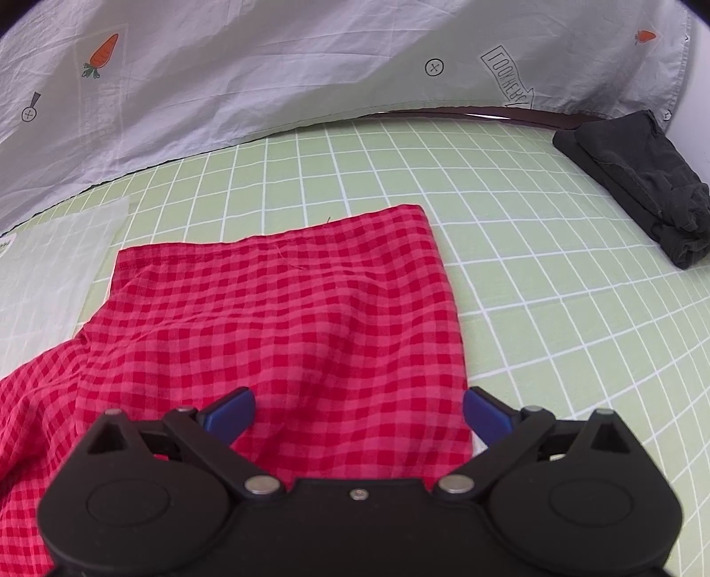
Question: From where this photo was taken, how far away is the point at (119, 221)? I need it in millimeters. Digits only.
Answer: 278

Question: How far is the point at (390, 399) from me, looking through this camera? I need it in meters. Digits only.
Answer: 0.175

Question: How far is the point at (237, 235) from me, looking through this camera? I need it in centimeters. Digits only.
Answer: 26.7

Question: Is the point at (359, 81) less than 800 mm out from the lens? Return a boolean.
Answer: true

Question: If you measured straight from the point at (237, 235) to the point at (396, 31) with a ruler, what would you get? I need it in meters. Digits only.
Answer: 0.294

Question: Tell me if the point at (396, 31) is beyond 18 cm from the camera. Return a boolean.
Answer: true

